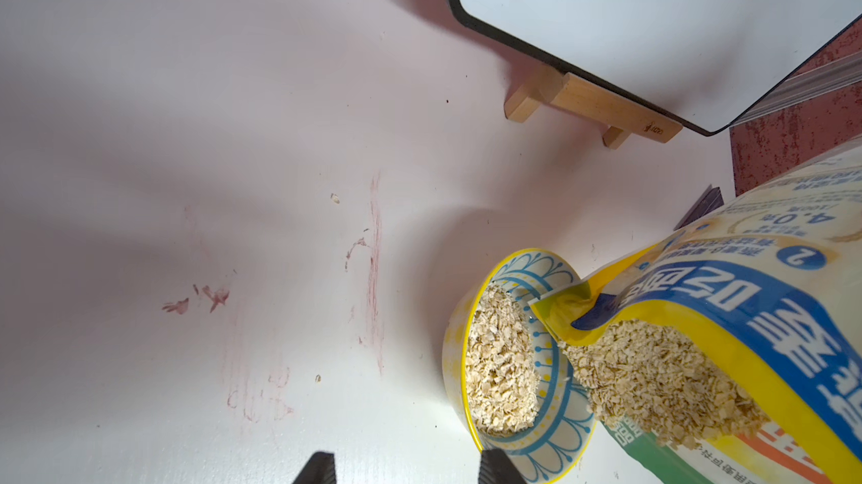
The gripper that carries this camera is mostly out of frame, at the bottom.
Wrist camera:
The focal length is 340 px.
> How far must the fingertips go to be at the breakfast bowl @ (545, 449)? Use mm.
135 mm
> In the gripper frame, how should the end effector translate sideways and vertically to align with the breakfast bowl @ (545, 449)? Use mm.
78 mm right, 85 mm down
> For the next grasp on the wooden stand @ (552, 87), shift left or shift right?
Right
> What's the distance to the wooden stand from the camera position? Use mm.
234 mm
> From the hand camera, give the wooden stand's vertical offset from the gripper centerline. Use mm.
88 mm up
